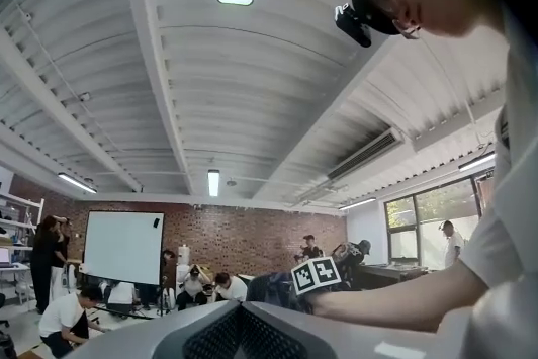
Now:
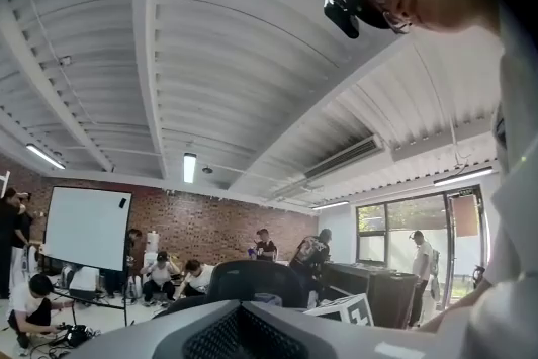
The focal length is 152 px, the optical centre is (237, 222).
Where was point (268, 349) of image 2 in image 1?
on the gripper
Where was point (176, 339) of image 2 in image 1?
on the gripper
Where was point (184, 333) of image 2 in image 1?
on the gripper
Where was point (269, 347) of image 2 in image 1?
on the gripper
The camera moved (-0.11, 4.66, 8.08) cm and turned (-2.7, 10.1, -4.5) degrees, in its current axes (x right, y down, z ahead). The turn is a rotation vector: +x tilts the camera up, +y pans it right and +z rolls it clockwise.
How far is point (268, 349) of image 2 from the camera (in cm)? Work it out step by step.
Same point in image 1: it moves with the camera, so can't triangulate
Estimated depth ≈ 7.7 cm
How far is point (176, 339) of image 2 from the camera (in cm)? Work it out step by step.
Same point in image 1: it moves with the camera, so can't triangulate
Estimated depth ≈ 6.0 cm
